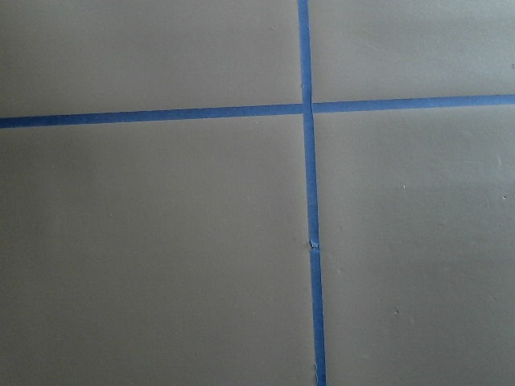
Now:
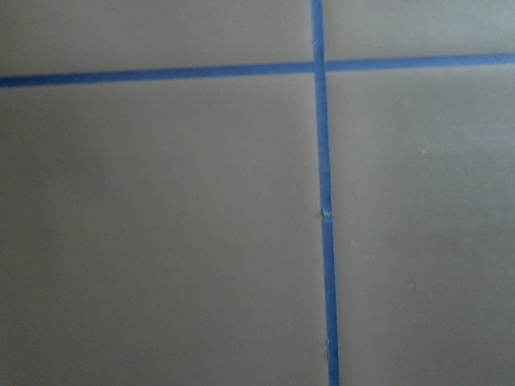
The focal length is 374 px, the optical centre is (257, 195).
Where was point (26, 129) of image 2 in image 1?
[36, 164]
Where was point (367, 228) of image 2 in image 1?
[352, 258]
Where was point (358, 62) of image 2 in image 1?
[343, 104]
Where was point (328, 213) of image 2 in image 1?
[316, 244]
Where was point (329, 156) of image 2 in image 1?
[316, 190]
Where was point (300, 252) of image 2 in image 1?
[290, 280]
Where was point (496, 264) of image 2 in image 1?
[474, 293]
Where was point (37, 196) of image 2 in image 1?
[45, 226]
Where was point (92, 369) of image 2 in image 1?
out of view
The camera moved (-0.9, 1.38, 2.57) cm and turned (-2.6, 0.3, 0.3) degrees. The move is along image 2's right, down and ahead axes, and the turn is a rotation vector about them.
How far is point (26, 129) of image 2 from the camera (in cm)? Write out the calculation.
In image 1: (36, 164)
Lens distortion: small
With the camera's turn undone = (36, 164) rotated by (2.6, -0.3, -0.3) degrees = (32, 148)
Parallax in y = 148 − 129 = 19 px
Pixels from centre = 148 − 195 = -47 px
Depth = (focal length × move down − pixels from centre × move ahead) / parallax = (374 × 1.38 − (-47) × 2.57) / 19 = (516.12 − (-120.79)) / 19 = 636.91 / 19 = 33.5 cm
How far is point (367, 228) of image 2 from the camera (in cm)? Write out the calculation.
In image 1: (352, 258)
Lens distortion: small
With the camera's turn undone = (352, 258) rotated by (2.6, -0.3, -0.3) degrees = (350, 240)
Parallax in x = 350 − 367 = -17 px
Pixels from centre = 350 − 257 = 93 px
Depth = (focal length × move right − pixels from centre × move ahead) / parallax = (374 × (-0.9) − 93 × 2.57) / (-17) = (-336.6 − 239.01) / (-17) = -575.61 / (-17) = 33.9 cm
